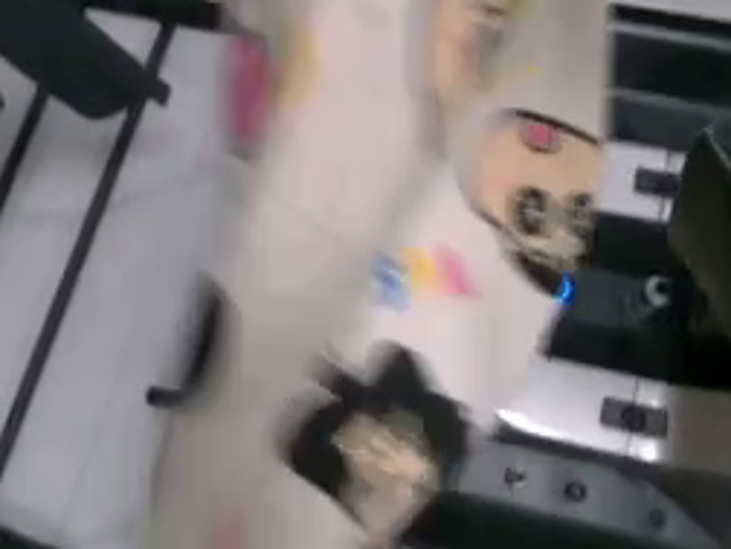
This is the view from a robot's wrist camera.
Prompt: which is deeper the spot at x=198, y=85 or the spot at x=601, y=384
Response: The spot at x=198, y=85

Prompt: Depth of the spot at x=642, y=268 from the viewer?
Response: 44.2 cm

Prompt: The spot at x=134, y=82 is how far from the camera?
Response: 92.4 cm

